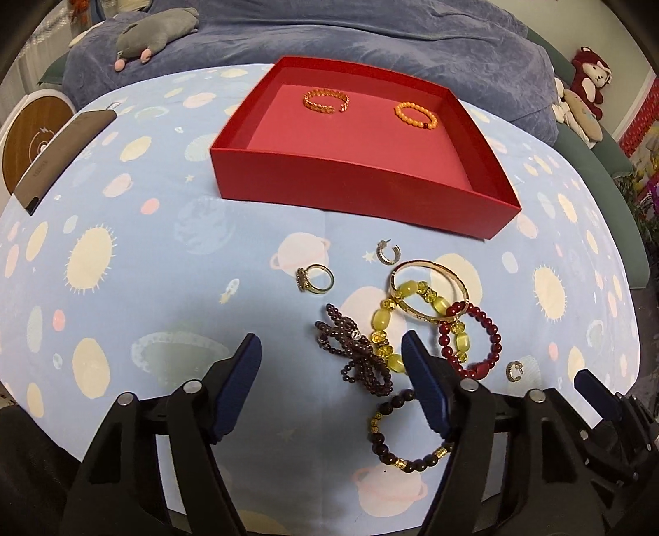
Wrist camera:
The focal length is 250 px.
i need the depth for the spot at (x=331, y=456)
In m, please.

0.117m.

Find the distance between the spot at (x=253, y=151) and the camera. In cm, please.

14.1cm.

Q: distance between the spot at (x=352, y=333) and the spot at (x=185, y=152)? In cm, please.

23.3cm.

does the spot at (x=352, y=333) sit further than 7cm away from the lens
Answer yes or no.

Yes.

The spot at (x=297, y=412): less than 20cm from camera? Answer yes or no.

Yes.

